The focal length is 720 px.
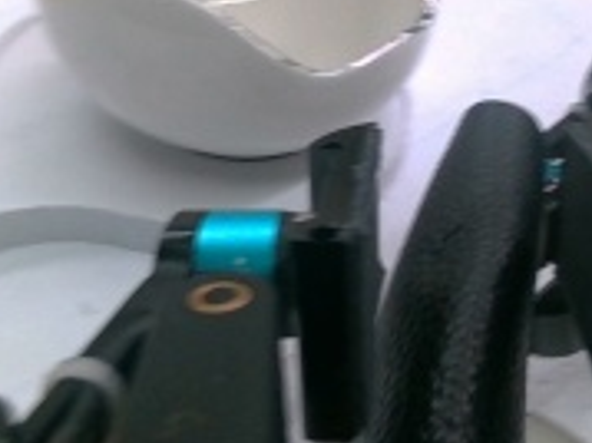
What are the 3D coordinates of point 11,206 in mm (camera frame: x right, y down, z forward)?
(-87, -5, 239)

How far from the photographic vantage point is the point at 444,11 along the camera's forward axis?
39.6 centimetres

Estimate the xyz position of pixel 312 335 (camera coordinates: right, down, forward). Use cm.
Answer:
(0.2, 1.3, 8.4)

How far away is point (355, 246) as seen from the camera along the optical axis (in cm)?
8.1

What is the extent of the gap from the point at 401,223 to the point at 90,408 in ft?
0.70

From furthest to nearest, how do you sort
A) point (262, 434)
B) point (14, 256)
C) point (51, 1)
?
point (14, 256), point (51, 1), point (262, 434)

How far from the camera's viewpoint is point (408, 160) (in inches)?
11.70

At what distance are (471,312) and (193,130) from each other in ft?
0.52

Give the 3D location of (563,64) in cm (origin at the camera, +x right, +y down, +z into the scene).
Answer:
(14.6, -8.5, 37.0)

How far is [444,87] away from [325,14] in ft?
0.27

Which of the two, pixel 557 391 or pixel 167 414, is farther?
pixel 557 391

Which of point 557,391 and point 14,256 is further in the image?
point 14,256

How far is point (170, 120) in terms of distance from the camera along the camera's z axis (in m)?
0.23

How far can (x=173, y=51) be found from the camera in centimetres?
20.5

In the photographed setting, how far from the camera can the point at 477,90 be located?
340 millimetres

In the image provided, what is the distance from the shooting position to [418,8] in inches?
9.76

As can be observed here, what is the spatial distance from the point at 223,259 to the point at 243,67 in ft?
0.42

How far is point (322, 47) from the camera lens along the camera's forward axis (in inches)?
11.26

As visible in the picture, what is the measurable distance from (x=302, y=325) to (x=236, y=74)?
0.443 ft

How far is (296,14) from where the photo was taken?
0.946ft

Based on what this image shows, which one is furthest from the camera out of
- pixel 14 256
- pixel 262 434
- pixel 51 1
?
pixel 14 256

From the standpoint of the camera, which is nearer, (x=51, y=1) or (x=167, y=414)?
(x=167, y=414)

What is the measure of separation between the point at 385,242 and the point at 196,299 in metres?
0.19
